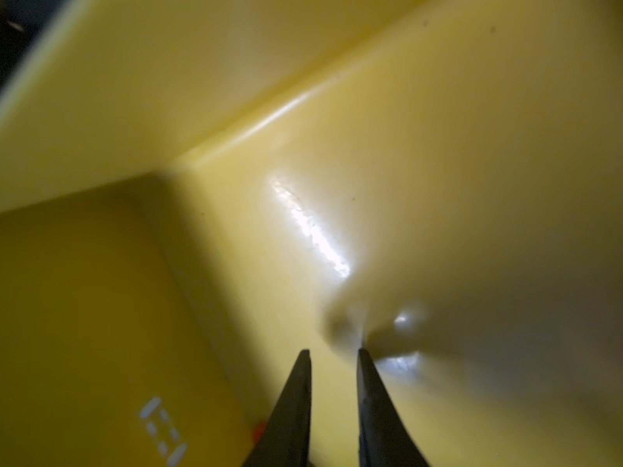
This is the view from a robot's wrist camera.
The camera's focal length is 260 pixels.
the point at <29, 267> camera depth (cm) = 9.2
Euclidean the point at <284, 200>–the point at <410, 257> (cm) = 4.6
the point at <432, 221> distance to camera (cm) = 7.6
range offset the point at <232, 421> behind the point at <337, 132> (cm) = 5.2
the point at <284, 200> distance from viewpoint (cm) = 9.2
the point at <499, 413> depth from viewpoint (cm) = 8.6
